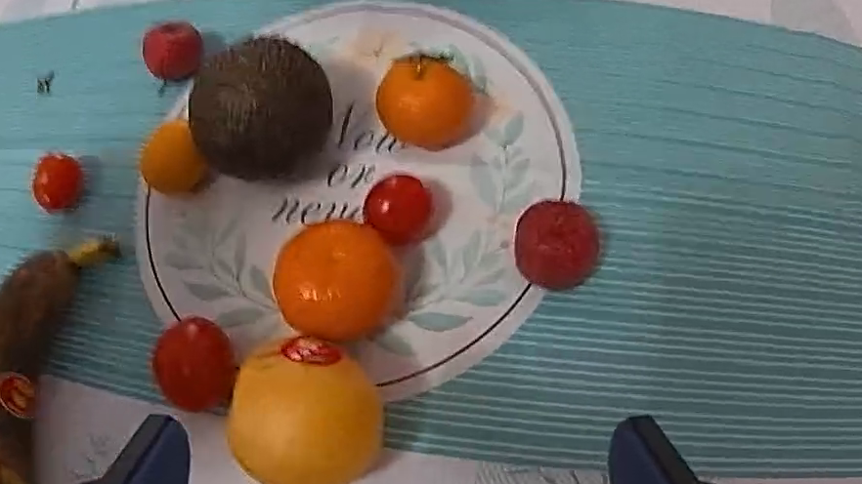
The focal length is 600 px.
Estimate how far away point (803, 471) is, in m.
0.187
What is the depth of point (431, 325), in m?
0.232
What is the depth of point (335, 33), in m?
0.292
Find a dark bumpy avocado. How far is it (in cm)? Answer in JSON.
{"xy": [258, 99], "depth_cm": 22.0}
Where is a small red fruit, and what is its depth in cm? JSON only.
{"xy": [556, 240], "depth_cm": 21.0}
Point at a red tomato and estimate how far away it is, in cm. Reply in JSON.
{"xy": [193, 354], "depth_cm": 21.4}
